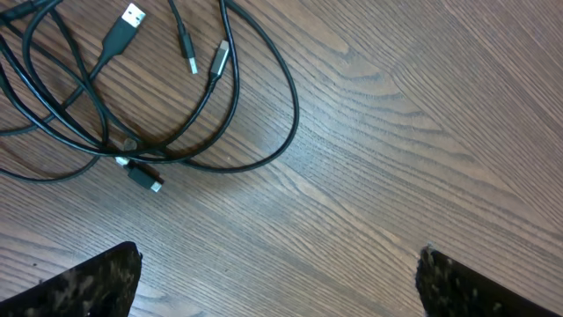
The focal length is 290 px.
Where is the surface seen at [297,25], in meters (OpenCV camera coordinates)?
(0.013, -0.116, 0.246)

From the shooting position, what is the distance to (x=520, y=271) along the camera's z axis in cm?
35.2

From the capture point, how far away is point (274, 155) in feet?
0.855

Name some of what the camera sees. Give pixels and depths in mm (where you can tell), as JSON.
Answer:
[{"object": "cables", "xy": [287, 143]}, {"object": "flat silver-white plug", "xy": [132, 16], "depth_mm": 213}]

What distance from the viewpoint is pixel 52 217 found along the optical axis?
9.17 inches

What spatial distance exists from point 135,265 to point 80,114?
186 mm

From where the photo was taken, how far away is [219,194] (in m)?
0.258

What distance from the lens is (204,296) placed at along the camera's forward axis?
27.3 cm

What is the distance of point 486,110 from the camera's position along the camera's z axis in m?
0.300

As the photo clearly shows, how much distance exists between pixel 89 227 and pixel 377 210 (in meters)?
0.268

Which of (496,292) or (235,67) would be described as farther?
(235,67)

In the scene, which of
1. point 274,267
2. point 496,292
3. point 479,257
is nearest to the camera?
point 496,292

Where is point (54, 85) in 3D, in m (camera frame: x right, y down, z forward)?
(-0.174, -0.056, 0.217)

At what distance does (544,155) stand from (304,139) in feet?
0.953

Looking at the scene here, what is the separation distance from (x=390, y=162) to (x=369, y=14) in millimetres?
141

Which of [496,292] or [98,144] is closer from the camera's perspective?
[496,292]

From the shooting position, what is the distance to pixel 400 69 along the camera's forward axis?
0.273 meters

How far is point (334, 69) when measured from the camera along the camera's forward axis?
0.851 ft
